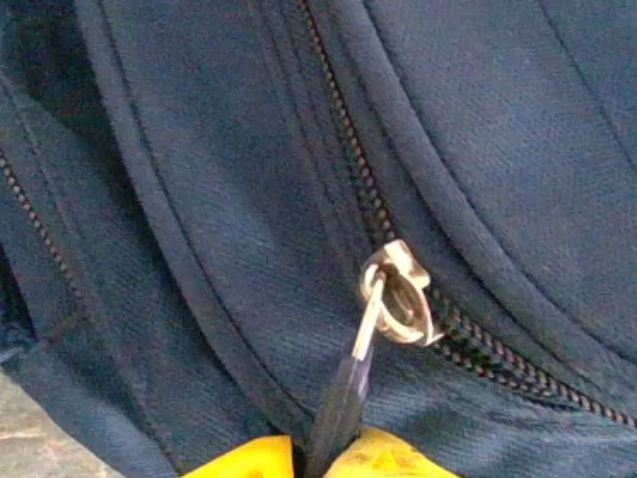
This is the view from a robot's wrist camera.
* **viewer distance to the metal slider at (397, 294) (centimeters):** 8.7
* **estimated depth of point (224, 333) (centimeters):** 9.9
* **real distance point (352, 65) to the metal slider at (397, 294) (centimeters):** 3.0
